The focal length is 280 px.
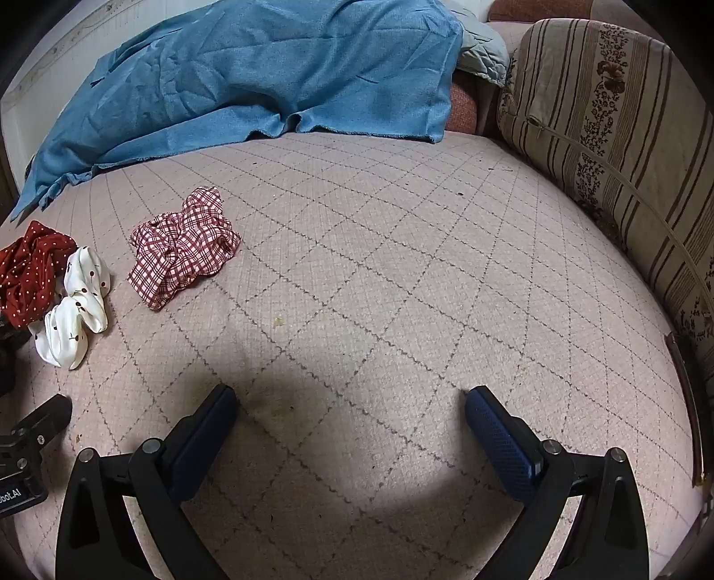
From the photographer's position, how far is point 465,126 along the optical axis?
435mm

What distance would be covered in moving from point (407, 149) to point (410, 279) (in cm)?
23.3

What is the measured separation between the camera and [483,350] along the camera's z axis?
126 mm

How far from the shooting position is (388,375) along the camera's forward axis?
0.385ft

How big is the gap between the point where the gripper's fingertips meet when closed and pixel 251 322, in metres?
0.060

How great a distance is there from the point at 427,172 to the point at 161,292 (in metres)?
0.260

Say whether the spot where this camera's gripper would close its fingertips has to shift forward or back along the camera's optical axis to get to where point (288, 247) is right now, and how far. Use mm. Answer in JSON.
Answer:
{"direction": "forward", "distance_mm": 40}

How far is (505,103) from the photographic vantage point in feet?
1.159

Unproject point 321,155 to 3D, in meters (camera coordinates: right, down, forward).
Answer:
(-0.034, -0.170, 0.271)

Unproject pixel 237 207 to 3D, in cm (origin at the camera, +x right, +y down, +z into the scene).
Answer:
(-9.5, -8.2, 20.0)

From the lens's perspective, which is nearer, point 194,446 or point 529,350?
point 194,446

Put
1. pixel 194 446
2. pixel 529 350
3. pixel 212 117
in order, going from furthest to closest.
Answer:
pixel 212 117, pixel 529 350, pixel 194 446

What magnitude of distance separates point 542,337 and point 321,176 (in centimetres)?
22.2

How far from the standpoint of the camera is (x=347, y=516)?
79 millimetres

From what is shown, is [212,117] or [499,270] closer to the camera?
[499,270]

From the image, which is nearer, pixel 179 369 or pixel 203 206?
pixel 179 369

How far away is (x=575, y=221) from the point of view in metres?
0.236

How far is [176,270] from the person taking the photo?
0.423 feet

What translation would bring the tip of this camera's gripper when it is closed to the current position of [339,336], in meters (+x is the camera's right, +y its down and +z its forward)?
(-0.007, -0.023, 0.001)

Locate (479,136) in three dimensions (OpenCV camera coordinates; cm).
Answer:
(25.3, -34.0, 42.4)

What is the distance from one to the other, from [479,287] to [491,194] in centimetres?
15.0

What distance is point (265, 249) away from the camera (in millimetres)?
168

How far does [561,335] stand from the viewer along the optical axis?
13.2cm

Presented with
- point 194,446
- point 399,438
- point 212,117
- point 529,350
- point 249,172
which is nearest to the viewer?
point 194,446

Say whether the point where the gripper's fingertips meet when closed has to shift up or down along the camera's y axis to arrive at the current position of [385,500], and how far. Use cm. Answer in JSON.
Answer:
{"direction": "down", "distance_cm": 3.5}

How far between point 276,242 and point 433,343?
11.7 centimetres

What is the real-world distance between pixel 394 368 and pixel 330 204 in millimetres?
141
